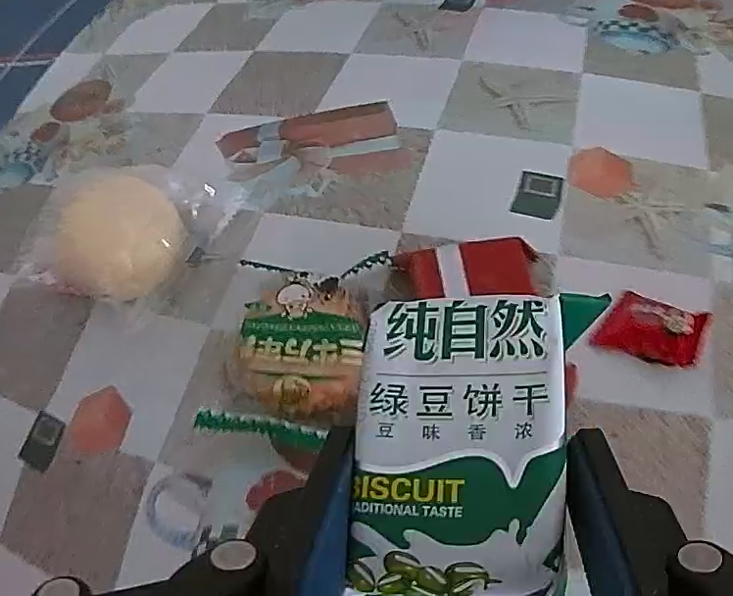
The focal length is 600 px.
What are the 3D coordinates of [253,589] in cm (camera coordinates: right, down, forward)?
(-1.7, 4.0, 7.5)

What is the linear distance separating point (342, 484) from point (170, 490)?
137mm

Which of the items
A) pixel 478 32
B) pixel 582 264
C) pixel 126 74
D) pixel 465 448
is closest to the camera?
pixel 465 448

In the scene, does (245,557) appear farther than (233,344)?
No

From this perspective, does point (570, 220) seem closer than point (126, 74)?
Yes

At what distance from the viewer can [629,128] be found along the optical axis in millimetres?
268

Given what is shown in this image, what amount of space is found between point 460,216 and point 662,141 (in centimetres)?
11.0

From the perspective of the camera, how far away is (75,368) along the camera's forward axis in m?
0.250

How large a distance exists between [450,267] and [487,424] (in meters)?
0.112

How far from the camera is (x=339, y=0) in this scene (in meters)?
0.374

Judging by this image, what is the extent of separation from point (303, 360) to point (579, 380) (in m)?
0.099

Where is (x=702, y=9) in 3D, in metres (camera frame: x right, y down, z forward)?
(0.212, -0.190, 0.315)

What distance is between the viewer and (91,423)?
9.20 inches

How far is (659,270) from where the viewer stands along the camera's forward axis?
224mm

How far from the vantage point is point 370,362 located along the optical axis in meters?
0.121

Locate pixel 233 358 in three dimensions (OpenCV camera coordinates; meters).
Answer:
(-0.054, 0.024, 0.239)

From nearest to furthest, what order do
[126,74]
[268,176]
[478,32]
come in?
[268,176]
[478,32]
[126,74]

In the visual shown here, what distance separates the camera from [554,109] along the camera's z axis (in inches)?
11.13

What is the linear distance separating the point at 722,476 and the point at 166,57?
0.396 m

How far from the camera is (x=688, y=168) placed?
249mm

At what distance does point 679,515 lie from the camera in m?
0.174

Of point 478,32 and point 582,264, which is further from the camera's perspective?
point 478,32

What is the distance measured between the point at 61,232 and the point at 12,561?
0.143 m
